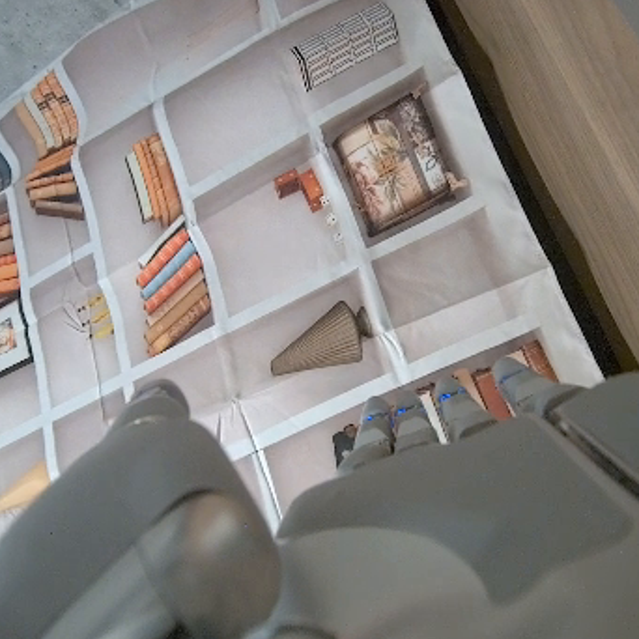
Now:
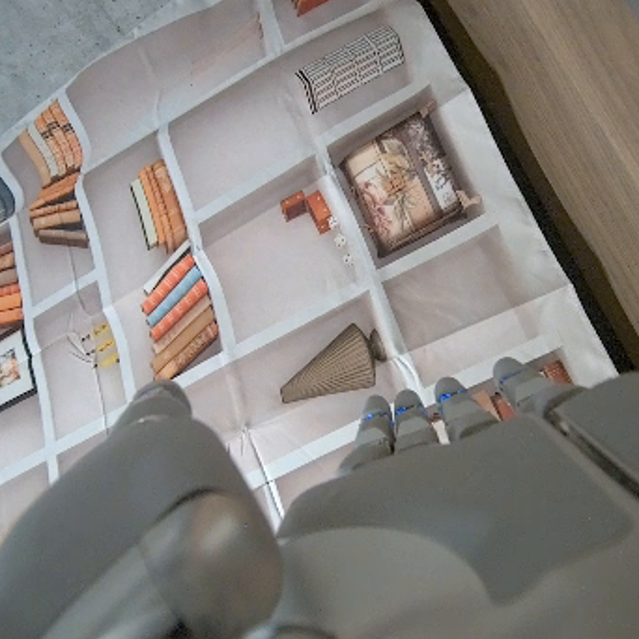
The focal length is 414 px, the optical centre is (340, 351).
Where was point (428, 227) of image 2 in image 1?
[417, 208]
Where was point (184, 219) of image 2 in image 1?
[178, 194]
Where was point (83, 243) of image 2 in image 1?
[78, 216]
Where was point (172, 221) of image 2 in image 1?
[167, 195]
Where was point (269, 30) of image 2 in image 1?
[266, 4]
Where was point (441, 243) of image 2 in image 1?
[429, 224]
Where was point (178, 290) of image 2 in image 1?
[172, 264]
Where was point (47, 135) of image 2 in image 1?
[43, 106]
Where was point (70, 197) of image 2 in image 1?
[66, 169]
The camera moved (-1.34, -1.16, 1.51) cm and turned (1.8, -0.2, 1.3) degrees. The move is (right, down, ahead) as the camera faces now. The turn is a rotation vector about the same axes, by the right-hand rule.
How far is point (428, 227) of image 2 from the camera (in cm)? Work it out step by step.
In image 1: (417, 208)
Lens distortion: small, but non-square pixels can throw off triangulation
Estimated depth ≈ 50.0 cm
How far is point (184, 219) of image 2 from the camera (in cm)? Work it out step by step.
In image 1: (178, 194)
Lens distortion: small, but non-square pixels can throw off triangulation
Estimated depth ≈ 58.5 cm
